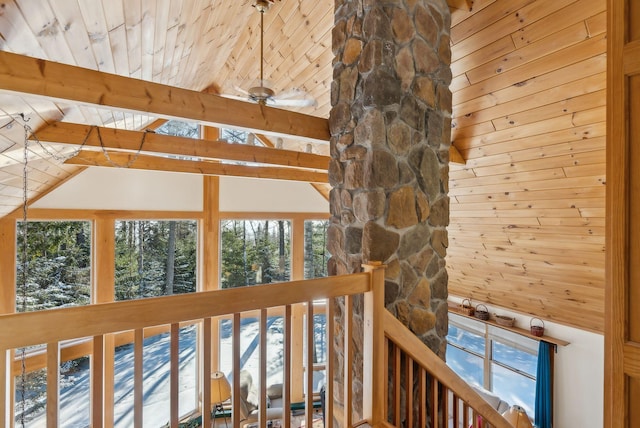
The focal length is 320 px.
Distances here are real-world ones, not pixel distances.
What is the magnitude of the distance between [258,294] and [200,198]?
5014 millimetres

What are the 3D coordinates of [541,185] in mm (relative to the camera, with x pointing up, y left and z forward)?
(295, -2291, 3336)

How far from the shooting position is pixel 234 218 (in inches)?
250

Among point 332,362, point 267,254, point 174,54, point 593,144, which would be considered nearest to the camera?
point 332,362

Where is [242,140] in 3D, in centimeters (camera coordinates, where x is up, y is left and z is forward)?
(149, 157, 654)

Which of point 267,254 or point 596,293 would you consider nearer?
point 596,293

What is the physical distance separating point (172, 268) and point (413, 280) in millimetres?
4992

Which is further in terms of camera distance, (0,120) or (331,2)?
(331,2)

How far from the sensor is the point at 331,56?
3.69m

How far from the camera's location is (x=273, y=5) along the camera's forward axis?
133 inches

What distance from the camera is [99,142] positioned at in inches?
120

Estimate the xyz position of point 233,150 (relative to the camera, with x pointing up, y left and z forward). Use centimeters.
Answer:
(81, 110, 409)

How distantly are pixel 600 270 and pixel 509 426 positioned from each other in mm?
2620

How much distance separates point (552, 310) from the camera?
16.4ft

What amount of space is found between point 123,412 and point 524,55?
7019 mm

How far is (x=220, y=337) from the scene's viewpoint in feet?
20.5

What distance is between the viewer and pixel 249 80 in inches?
191

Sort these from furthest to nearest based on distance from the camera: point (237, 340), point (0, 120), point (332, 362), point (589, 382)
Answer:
point (589, 382)
point (0, 120)
point (332, 362)
point (237, 340)

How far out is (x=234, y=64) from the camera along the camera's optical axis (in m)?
4.77

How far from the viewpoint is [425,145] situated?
2289 mm

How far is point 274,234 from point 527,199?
4646 mm

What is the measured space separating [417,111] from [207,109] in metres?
1.43

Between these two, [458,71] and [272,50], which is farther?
[272,50]
